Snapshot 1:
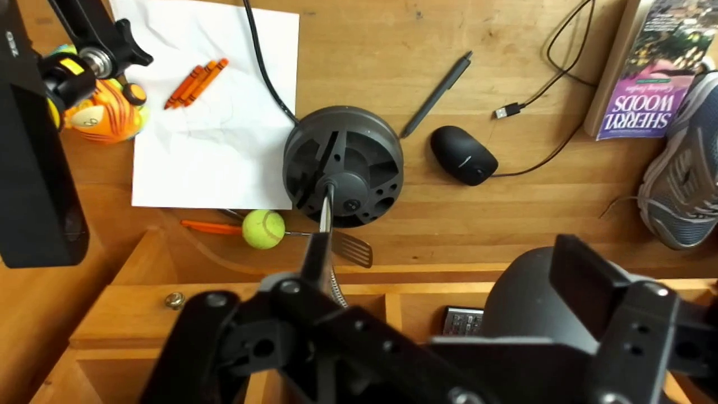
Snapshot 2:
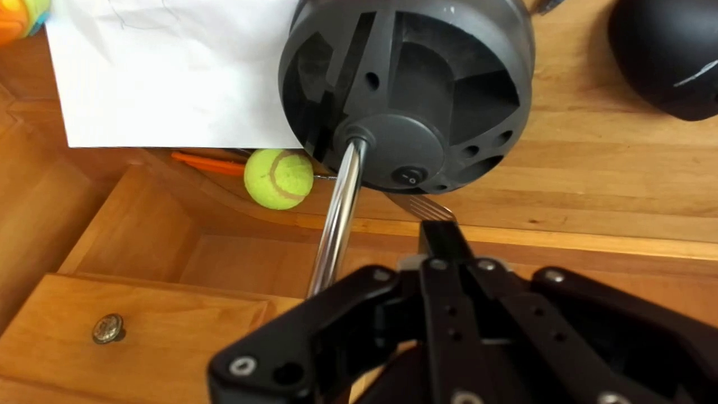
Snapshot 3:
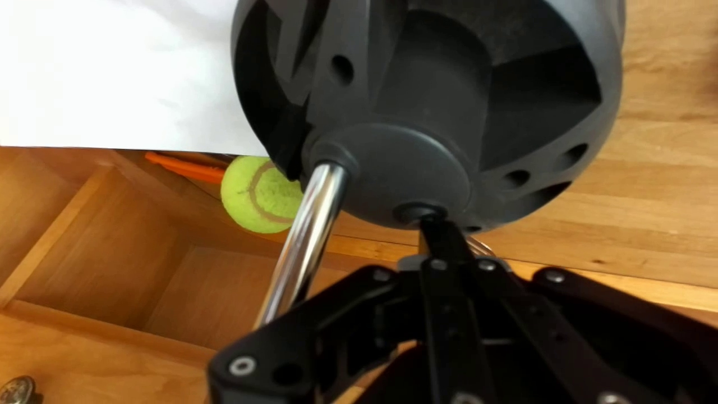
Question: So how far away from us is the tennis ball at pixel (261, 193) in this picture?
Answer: 27.1 cm.

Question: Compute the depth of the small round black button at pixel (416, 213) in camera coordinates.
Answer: 16.0 cm.

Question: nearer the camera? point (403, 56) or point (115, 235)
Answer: Point (403, 56).

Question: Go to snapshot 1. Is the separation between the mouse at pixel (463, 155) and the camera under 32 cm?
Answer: No.

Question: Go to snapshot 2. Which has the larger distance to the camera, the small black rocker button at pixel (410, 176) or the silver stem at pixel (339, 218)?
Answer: The small black rocker button.

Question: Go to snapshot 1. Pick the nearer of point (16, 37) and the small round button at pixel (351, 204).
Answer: Point (16, 37).

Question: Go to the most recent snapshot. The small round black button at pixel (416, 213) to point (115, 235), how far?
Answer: 33.4 cm.

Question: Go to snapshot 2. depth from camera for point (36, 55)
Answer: 36.5 cm.

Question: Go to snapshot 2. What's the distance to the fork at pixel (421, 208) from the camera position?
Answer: 40.6 cm.

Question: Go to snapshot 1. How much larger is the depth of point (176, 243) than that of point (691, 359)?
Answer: 55.1 cm.

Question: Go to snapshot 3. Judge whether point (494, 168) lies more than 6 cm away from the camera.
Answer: Yes.

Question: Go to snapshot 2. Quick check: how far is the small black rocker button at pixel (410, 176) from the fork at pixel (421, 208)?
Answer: 15.5 cm.

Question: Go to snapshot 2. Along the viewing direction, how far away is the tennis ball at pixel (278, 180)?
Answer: 35.7 cm.

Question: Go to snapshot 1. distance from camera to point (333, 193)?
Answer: 50.0 cm.

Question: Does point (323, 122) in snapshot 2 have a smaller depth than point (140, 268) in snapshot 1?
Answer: Yes.

